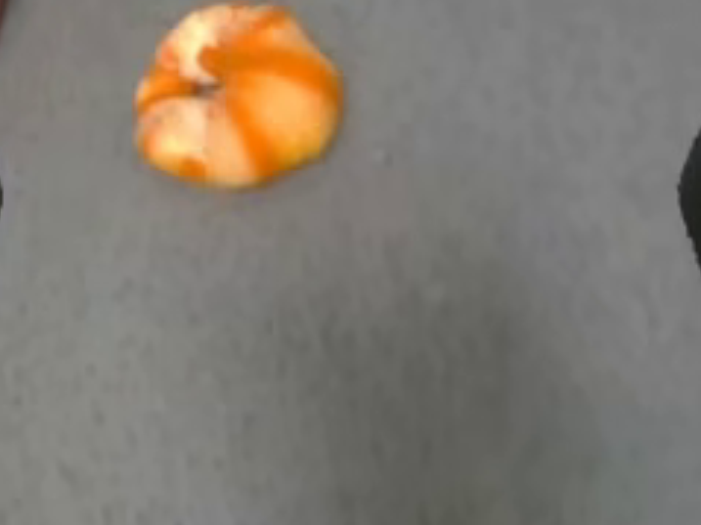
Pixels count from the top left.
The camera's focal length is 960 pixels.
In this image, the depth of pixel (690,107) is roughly 52.1 centimetres.
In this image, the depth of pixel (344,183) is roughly 48.9 centimetres.
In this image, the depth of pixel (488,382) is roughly 44.9 centimetres.
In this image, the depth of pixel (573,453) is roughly 43.7 centimetres.
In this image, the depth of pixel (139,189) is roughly 48.1 centimetres.
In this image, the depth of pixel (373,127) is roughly 50.4 centimetres.
